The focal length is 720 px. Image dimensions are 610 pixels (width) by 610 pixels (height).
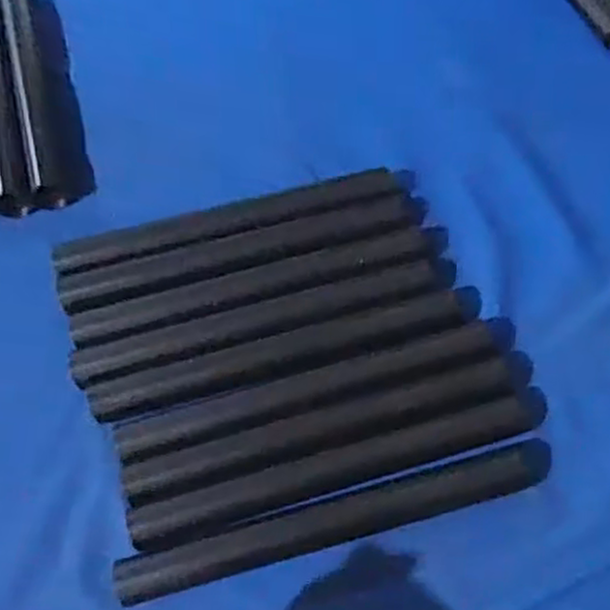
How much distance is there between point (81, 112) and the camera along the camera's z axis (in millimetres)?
577

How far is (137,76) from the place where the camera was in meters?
0.603

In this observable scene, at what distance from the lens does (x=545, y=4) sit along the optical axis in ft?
1.897

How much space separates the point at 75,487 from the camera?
0.419 m

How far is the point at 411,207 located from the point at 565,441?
18.5cm

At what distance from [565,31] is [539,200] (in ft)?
0.536

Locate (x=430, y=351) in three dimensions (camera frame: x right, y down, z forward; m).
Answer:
(0.078, 0.030, 0.425)

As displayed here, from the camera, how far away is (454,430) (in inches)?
15.70

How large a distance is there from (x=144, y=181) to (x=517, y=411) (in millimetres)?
314

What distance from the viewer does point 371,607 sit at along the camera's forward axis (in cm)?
35.3

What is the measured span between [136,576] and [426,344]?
8.18 inches

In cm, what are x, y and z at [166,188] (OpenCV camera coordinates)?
(-9.5, -7.9, 54.5)

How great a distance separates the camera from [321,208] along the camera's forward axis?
0.490 m

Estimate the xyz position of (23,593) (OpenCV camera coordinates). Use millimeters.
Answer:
(-149, 158, 390)

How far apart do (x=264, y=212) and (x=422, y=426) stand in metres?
0.180

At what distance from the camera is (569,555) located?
0.354 m

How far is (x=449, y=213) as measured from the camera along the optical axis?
0.480 metres
